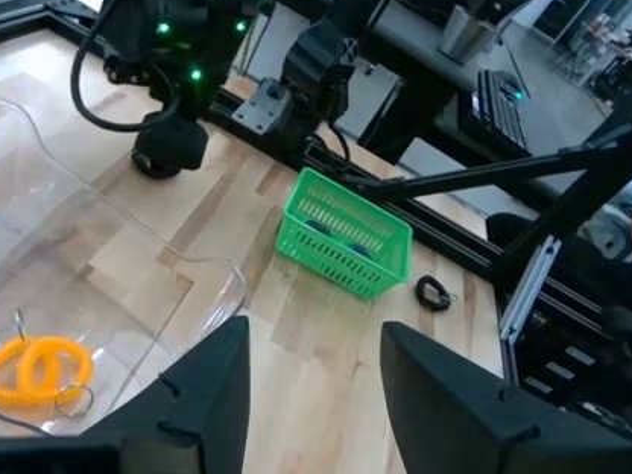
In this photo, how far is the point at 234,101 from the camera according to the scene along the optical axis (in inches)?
28.25

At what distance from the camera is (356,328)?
524 millimetres

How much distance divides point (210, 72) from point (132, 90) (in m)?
0.237

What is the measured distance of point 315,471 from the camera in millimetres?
382

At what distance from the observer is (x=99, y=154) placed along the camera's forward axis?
52.2cm

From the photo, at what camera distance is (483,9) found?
0.851m

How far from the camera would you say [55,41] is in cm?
64.0

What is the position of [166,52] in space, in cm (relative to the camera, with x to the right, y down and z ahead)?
(-12.8, -15.7, 41.6)

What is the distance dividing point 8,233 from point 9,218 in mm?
19

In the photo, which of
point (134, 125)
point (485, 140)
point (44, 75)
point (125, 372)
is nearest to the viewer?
point (125, 372)

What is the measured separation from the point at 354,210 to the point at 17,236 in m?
0.371

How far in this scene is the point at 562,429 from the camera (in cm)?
6.4

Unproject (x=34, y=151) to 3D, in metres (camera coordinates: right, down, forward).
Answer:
(-0.286, -0.087, 0.478)

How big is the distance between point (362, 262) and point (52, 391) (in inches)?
12.68

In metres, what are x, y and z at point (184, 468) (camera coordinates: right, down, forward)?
(-0.015, 0.026, 0.052)

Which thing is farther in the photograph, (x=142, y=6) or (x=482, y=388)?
(x=142, y=6)

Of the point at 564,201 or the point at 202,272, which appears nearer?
the point at 202,272

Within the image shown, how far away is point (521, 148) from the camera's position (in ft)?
3.048

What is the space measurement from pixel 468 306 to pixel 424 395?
60.8 cm

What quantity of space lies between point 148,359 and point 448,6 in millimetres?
889

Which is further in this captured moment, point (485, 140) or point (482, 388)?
point (485, 140)

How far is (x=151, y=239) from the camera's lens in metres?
0.472

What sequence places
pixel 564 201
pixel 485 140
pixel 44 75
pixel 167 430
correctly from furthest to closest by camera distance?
pixel 485 140 → pixel 564 201 → pixel 44 75 → pixel 167 430
